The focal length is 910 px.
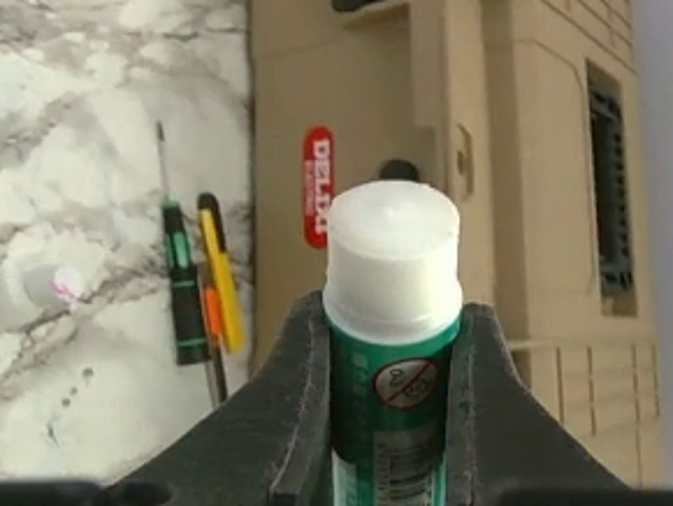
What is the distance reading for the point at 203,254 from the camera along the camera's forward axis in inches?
23.19

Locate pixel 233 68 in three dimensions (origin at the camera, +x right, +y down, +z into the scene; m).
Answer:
(-0.069, -0.127, 0.630)

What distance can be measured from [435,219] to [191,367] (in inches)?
18.62

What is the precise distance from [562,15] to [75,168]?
30.1 cm

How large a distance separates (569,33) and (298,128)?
0.186 meters

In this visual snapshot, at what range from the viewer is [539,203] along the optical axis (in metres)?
0.510

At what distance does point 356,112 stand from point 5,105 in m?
0.200

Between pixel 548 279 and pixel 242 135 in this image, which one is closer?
pixel 548 279

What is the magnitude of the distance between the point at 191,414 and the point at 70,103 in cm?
19.8

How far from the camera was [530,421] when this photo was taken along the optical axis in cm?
9.4

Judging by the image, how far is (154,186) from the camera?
56.5 cm

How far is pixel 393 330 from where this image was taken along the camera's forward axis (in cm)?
12.0

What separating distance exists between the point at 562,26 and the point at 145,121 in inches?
10.30

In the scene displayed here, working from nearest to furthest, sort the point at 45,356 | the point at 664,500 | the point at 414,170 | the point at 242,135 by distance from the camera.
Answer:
the point at 664,500
the point at 45,356
the point at 414,170
the point at 242,135

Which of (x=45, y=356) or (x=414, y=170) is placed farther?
(x=414, y=170)

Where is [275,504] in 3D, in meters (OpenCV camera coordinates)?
(-0.005, 0.020, 0.073)

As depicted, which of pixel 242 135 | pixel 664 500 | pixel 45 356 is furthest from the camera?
pixel 242 135

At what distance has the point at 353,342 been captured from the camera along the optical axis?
0.122m

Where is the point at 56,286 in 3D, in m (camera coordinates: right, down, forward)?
(-0.144, 0.017, 0.496)

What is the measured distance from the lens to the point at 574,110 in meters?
0.555

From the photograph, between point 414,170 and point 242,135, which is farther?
point 242,135

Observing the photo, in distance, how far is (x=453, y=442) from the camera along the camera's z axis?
9.0cm

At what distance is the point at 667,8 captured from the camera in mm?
708
